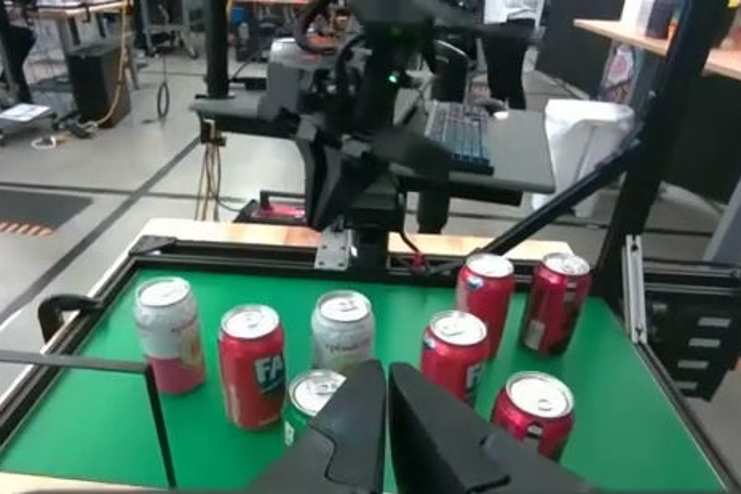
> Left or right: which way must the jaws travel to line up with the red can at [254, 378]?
Easy: left.
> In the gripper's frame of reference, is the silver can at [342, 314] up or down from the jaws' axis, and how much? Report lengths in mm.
It's 142 mm down.
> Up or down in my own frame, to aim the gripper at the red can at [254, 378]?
Move down.
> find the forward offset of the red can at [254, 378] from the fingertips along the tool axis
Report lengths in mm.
About 344 mm along the axis.
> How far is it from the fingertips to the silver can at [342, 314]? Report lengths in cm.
The silver can at [342, 314] is 40.9 cm away.
